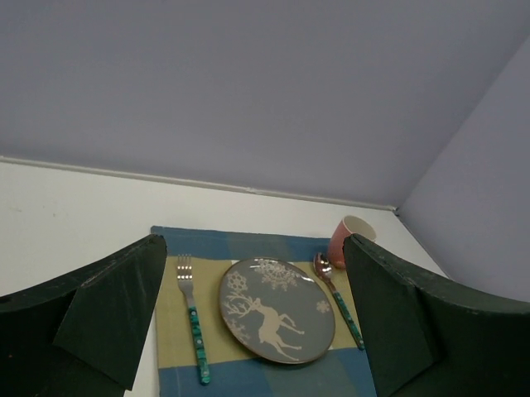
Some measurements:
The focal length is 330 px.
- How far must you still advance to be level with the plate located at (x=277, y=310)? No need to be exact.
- 12cm
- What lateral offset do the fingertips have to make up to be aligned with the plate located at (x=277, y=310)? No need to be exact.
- right 2cm
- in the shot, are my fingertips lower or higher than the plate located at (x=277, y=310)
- higher
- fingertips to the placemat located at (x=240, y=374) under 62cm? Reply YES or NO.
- YES
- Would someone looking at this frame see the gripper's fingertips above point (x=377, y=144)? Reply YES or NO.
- NO
